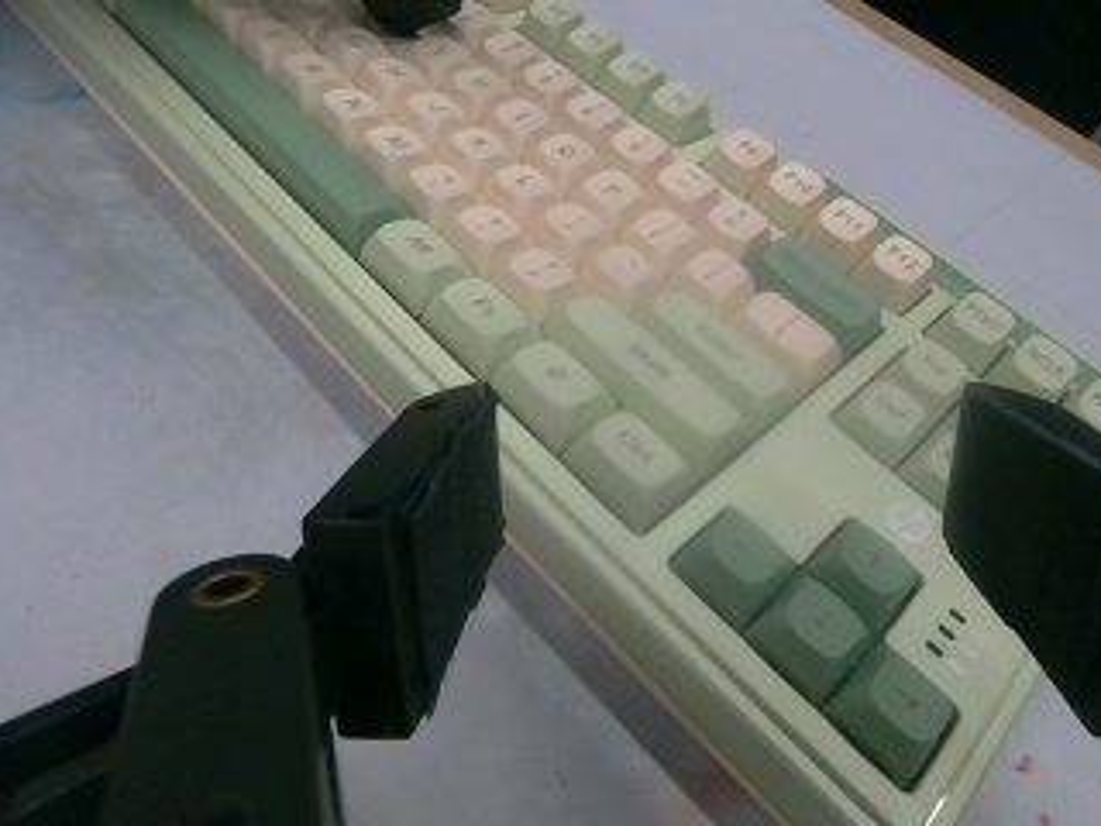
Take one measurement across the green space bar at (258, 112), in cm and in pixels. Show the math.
True size: about 1.7 cm
Edges: (233, 137), (280, 91)
Size in pixels = sqrt((280 - 233)^2 + (137 - 91)^2) = 66 px
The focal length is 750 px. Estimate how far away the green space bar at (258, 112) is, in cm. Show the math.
Distance from the camera = focal length * true size / size in pixels = 750 * 1.7 / 66 = 19.3 cm
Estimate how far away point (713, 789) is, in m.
0.140
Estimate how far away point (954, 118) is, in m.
0.380
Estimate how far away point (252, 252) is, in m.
0.182
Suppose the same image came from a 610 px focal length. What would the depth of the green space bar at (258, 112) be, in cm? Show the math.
Distance from the camera = focal length * true size / size in pixels = 610 * 1.7 / 66 = 15.7 cm
